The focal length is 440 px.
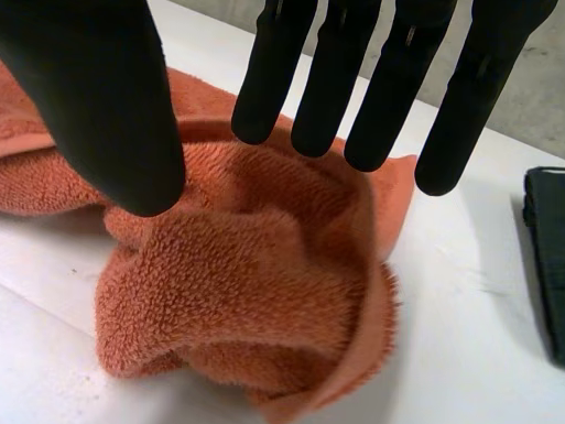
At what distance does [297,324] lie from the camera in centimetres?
13.3

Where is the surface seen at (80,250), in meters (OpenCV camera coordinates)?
(-0.096, 0.018, 0.208)

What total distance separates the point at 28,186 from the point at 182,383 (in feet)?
0.373

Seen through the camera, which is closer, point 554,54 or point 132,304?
point 132,304

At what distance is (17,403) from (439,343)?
0.191m

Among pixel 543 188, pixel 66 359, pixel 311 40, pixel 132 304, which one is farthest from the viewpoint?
pixel 311 40

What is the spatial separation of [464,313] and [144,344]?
0.188m

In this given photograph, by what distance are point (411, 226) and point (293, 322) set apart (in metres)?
0.203

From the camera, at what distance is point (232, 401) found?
17.1 centimetres

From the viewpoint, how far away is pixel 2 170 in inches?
7.79

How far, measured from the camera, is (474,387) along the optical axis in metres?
0.210

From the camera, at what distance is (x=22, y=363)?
0.161m

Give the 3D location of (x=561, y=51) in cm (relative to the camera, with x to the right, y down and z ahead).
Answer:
(34.8, -20.1, 52.8)

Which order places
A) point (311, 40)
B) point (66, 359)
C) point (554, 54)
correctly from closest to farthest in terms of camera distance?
point (66, 359), point (554, 54), point (311, 40)

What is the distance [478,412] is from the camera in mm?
199

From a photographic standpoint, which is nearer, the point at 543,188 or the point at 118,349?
the point at 118,349

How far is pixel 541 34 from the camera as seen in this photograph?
526 mm

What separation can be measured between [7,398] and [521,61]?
62.3 cm

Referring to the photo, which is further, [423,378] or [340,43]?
[423,378]

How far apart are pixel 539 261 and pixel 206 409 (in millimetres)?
228

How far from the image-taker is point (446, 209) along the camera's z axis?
347 mm

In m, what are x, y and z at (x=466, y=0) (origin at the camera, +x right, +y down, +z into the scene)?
(0.233, -0.268, 0.537)

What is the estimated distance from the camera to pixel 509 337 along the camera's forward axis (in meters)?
0.245
